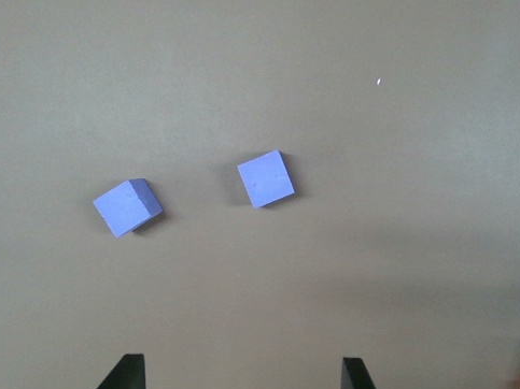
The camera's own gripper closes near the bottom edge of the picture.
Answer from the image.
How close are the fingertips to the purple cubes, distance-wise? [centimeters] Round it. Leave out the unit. 41
